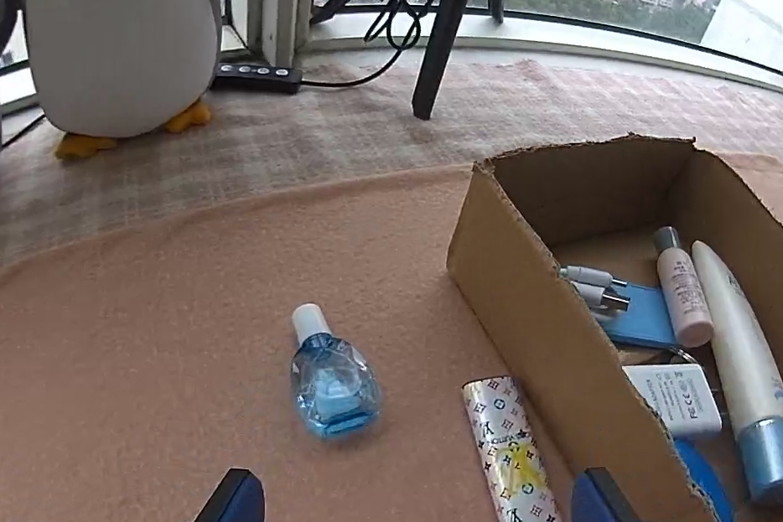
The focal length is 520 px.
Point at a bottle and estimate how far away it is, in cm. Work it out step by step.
Position in the image: (334, 388)
Edges: (290, 383), (361, 355)
Span in the image = √((361 - 290)² + (383 - 355)²) = 76 px
Real span ≈ 2.8 cm
Depth = focal length × real span / span in the image = 520 × 2.8 / 76 = 19.2 cm
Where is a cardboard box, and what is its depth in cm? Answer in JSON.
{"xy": [539, 210], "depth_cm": 23.5}
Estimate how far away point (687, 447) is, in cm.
18.4
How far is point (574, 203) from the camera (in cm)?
24.4
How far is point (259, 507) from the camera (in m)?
0.107
